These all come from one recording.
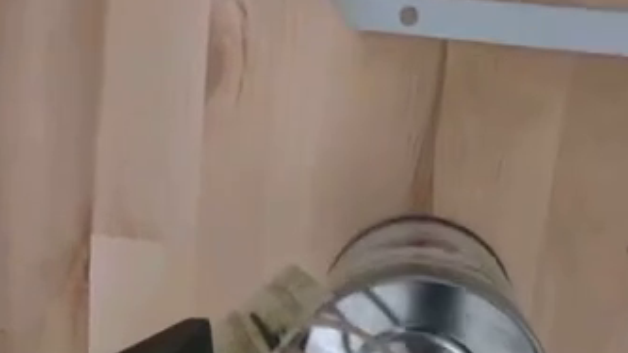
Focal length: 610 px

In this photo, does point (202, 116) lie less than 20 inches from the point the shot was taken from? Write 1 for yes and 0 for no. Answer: 1
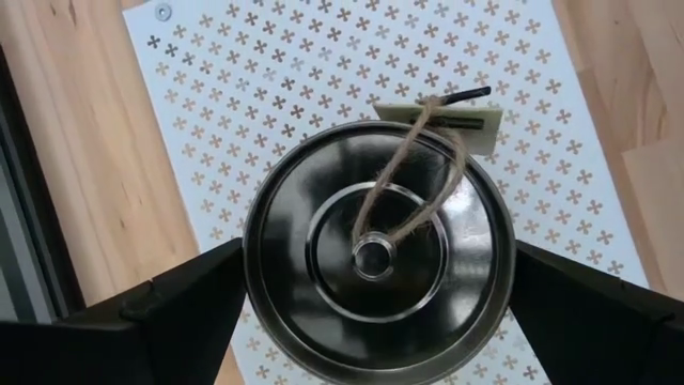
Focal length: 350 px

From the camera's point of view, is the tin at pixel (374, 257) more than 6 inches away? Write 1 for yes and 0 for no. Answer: 0
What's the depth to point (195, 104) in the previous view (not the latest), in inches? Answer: 10.0 inches
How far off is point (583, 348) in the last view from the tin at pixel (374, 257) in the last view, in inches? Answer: 1.9 inches
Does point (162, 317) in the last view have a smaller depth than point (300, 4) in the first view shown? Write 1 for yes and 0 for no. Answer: 1
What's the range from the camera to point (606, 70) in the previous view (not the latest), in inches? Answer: 8.8 inches
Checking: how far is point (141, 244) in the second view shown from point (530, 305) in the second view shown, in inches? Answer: 13.9 inches
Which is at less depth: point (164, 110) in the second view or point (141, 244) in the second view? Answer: Point (164, 110) in the second view
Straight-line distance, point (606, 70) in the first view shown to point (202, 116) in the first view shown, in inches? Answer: 6.2 inches
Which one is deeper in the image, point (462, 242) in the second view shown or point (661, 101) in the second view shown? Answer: Point (661, 101) in the second view shown
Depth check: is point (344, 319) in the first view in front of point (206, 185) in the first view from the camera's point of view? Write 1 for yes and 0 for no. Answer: 1
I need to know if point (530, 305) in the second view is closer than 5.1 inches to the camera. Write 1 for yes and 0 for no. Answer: 1
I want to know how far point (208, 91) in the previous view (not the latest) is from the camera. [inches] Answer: 10.0 inches
